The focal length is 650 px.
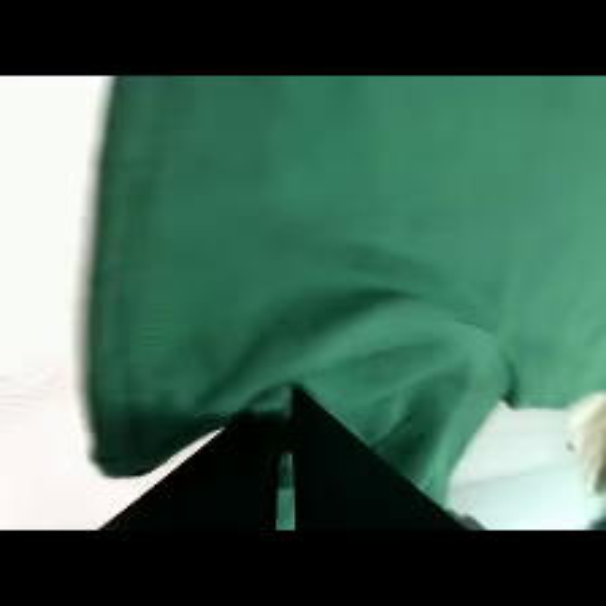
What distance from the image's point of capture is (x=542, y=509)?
1.588 feet

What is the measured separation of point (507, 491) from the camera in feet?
1.41
